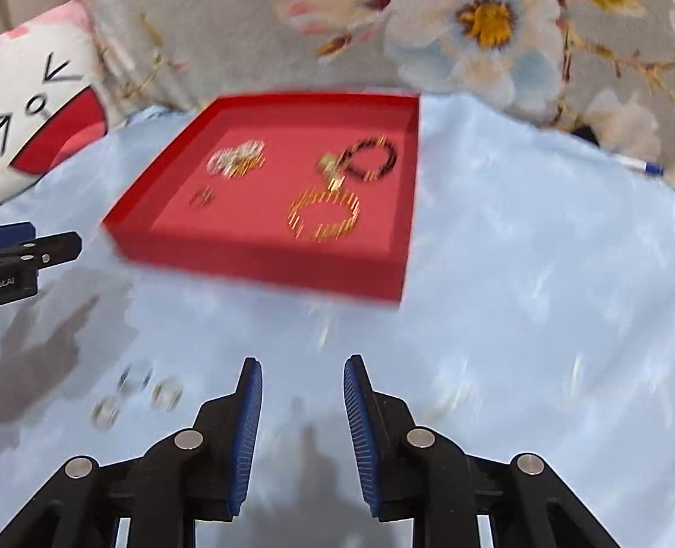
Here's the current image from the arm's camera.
Is the separation between pixel (x=286, y=297) and the camera under 50 cm?

Yep.

Depth to pixel (x=461, y=56), please. Round it.

From the lens, pixel (x=461, y=56) is about 37 cm away.

Judging by depth only, is pixel (x=602, y=319) nearer to the viewer than pixel (x=571, y=60)?

Yep.

Now determine: pixel (x=308, y=136) or pixel (x=270, y=506), which is farther from the camera?

In this photo, of pixel (x=308, y=136) and pixel (x=270, y=506), the more distant one is pixel (x=308, y=136).

How far is it from pixel (x=461, y=56) over to pixel (x=246, y=162)? Round it.

The real-world distance between pixel (x=461, y=56) and pixel (x=246, y=162) is approximately 29 cm.

What is the depth value of pixel (x=246, y=162)? Round it.

From where the picture was taken, pixel (x=246, y=162) is about 37 cm away.

